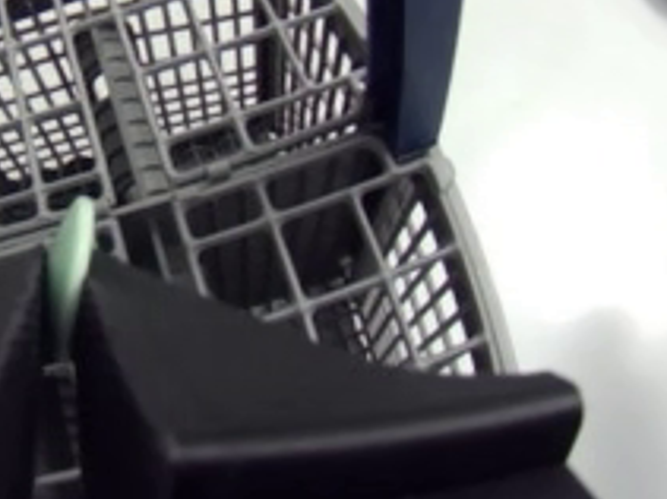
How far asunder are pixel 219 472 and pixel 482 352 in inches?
4.18

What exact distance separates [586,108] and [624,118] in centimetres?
2.0

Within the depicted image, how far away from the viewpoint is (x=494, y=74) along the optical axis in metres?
0.303

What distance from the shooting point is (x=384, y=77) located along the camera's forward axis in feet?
0.429

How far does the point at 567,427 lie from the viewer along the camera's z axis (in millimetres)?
54

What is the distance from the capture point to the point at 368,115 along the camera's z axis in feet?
0.485

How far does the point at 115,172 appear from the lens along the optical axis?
150 mm

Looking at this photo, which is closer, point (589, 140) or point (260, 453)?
point (260, 453)

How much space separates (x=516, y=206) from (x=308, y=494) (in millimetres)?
250

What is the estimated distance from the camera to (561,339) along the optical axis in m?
0.267

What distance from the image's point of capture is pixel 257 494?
1.77 inches

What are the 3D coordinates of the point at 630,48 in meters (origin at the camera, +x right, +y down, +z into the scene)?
(0.147, -0.082, 0.314)

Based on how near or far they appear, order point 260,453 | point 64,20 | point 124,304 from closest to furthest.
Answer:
point 260,453 → point 124,304 → point 64,20

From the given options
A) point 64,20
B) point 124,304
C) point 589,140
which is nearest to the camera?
point 124,304

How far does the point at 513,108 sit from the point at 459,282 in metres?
0.172

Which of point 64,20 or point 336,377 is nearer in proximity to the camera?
point 336,377

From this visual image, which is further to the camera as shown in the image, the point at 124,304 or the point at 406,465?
the point at 124,304

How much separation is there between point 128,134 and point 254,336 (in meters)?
0.089

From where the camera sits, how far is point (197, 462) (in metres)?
0.042

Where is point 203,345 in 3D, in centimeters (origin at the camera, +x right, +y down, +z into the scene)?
(-1.2, 1.0, 7.0)

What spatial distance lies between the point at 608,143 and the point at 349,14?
0.587ft

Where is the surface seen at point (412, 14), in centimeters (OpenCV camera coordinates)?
(1.3, -3.5, 10.7)

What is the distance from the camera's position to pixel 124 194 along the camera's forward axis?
0.147 m
